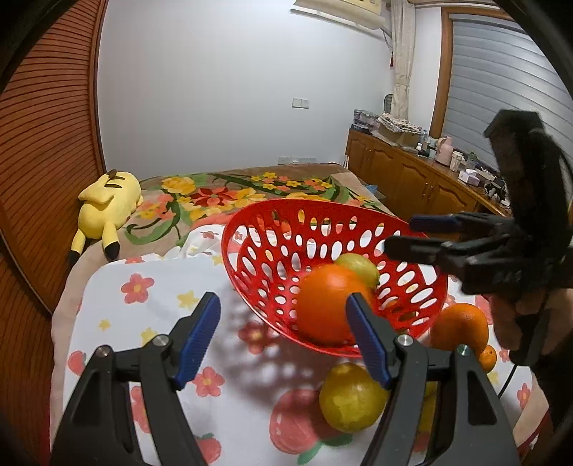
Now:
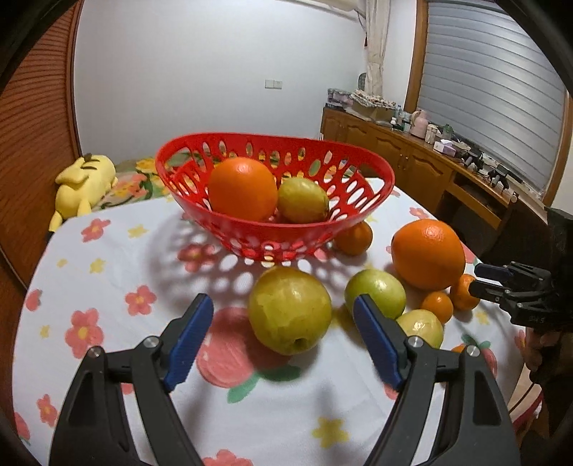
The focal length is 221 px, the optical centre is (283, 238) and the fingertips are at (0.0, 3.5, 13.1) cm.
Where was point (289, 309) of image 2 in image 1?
[360, 409]
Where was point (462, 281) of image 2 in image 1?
[486, 351]
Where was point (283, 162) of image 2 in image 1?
[334, 230]
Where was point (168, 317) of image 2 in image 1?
[239, 400]
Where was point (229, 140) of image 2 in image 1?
[282, 208]
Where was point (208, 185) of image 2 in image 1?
[265, 263]
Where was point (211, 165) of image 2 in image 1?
[265, 239]
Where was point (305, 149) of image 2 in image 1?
[356, 218]
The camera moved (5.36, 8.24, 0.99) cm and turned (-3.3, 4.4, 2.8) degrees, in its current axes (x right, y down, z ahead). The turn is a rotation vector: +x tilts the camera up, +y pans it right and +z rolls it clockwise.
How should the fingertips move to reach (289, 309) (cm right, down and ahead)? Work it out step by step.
Same point in image 1: (360, 409)
Lens distortion: too large to triangulate
Estimated depth ≈ 13.3 cm
Right of the camera ≈ 0.3 cm
Down from the camera ≈ 4.5 cm
From the fingertips = (right, down, depth) - fingertips = (0.3, 4.5, 13.3) - (0.0, 3.5, 13.1) = (0.3, 1.0, 0.2) cm
Between the fingers? maybe
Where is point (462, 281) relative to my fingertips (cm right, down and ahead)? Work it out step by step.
Same point in image 1: (486, 351)
Lens distortion: too large to triangulate
Estimated depth ≈ 19.1 cm
Right of the camera ≈ 21.0 cm
Down from the camera ≈ 5.1 cm
From the fingertips = (right, down, depth) - fingertips = (21.0, 5.1, 19.1) - (0.0, 3.5, 13.1) = (21.0, 1.6, 6.0) cm
Between the fingers? no
